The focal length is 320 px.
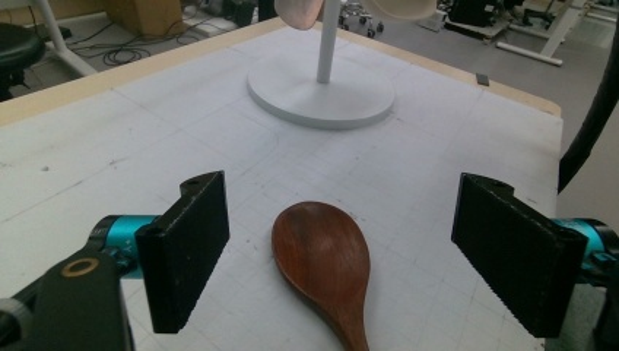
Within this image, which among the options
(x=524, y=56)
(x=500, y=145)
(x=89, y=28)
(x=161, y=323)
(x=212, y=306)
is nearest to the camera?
(x=161, y=323)

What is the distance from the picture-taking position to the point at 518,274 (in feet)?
0.247

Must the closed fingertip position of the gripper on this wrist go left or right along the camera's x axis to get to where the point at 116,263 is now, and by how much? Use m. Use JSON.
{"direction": "left", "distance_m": 0.046}

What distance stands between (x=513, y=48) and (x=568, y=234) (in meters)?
3.038

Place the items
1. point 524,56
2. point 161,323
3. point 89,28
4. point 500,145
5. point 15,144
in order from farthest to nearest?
1. point 524,56
2. point 89,28
3. point 500,145
4. point 15,144
5. point 161,323

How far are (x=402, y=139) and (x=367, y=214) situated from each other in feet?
0.450

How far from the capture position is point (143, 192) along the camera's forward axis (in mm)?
281

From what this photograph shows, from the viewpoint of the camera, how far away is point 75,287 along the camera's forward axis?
0.053m

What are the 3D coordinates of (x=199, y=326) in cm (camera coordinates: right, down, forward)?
(-7.2, 9.8, 20.5)

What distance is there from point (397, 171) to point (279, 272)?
174 millimetres

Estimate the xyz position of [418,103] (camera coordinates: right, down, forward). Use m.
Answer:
(0.157, -0.105, 0.459)

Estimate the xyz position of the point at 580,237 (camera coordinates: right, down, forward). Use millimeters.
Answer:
(55, 13, 64)

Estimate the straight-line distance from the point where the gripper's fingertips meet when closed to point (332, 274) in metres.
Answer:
0.138

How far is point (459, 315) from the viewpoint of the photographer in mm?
230

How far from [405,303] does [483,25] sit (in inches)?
120.69

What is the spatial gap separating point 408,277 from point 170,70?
1.336 feet

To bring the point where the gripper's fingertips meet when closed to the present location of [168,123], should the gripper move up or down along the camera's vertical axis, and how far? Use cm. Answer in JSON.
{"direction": "up", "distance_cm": 6.6}

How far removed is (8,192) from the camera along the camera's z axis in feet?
0.868

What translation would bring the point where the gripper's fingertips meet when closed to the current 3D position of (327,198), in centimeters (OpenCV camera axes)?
(0.8, 1.4, 18.7)

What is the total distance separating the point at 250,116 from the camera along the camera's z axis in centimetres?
38.5

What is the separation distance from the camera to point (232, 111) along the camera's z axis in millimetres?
388

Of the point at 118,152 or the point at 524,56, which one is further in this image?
the point at 524,56

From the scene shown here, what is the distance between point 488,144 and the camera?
0.401 m

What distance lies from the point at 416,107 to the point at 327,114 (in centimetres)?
14.6

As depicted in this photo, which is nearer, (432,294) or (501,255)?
(501,255)

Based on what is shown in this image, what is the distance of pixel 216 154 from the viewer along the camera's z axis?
1.074 feet
